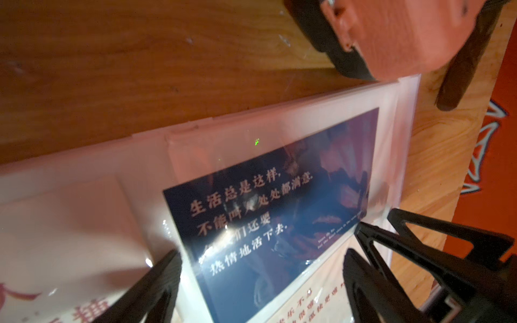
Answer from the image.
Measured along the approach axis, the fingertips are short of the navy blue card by two centimetres.
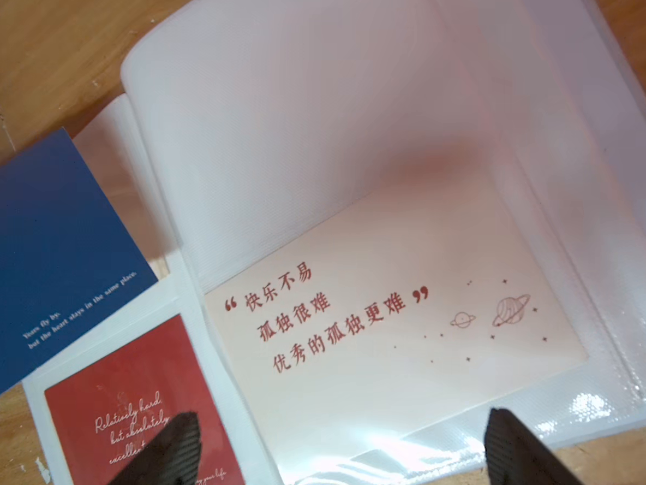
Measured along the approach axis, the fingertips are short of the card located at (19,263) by ten centimetres.
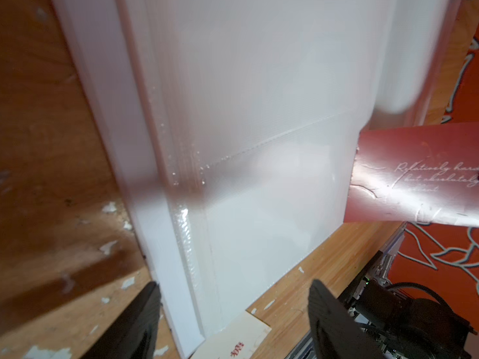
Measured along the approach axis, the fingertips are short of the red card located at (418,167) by ten centimetres.
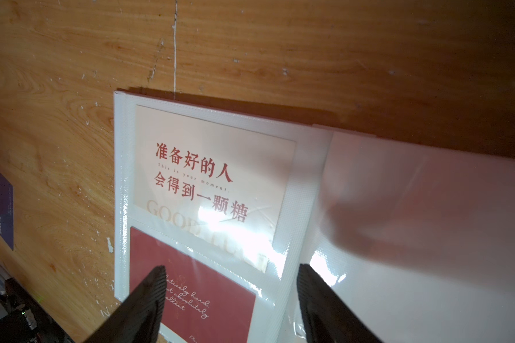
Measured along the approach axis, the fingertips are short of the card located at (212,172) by seven centimetres.
